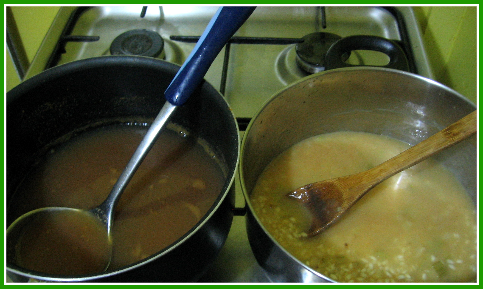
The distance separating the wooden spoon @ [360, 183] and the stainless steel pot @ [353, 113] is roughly 11 cm.
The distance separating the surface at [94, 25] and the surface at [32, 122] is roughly 20 cm.
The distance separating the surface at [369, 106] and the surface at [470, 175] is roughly 12 cm.
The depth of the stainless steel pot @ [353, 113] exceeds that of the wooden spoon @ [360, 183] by 8 cm.
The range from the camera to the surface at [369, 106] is 54 cm.
